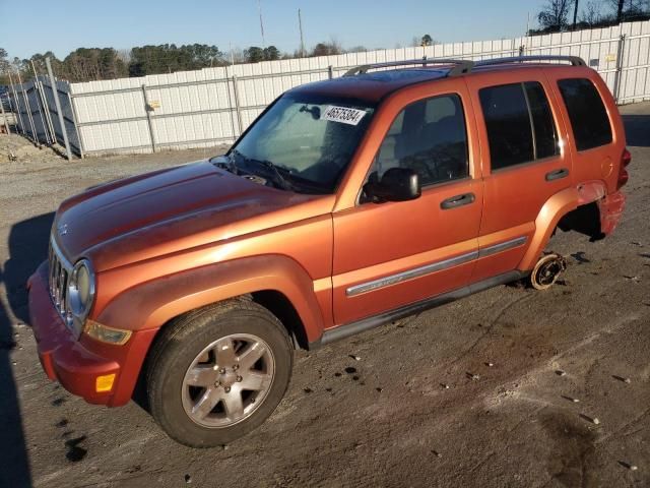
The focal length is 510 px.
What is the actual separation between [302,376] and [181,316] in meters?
1.19

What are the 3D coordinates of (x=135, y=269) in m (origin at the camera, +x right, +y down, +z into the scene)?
(-0.95, 0.13, 2.56)

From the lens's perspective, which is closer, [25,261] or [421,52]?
[25,261]

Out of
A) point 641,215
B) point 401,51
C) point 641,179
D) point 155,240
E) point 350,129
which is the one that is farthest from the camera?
point 401,51

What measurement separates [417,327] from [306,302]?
1474mm

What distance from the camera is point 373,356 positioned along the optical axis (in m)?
3.73

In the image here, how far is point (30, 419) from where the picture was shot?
10.4 ft

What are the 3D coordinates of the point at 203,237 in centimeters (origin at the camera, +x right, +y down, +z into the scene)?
(-64, -3, 271)

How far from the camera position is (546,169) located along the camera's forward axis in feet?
12.5

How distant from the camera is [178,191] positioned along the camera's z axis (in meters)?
3.32

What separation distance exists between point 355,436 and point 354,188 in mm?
1433

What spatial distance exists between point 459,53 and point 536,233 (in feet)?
44.3

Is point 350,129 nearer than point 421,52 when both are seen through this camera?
Yes

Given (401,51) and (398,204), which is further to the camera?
(401,51)

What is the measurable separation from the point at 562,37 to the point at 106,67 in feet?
118

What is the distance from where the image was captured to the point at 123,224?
2957 mm

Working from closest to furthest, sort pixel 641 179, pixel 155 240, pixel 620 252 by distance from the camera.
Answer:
1. pixel 155 240
2. pixel 620 252
3. pixel 641 179

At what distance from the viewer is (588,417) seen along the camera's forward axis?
2.98 meters

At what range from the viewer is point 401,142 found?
3.25 m

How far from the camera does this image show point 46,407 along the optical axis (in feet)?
10.8

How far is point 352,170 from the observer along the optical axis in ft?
9.99

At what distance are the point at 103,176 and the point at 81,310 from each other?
9.78m

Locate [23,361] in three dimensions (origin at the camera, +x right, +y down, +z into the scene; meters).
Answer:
(-2.25, 0.88, 3.82)
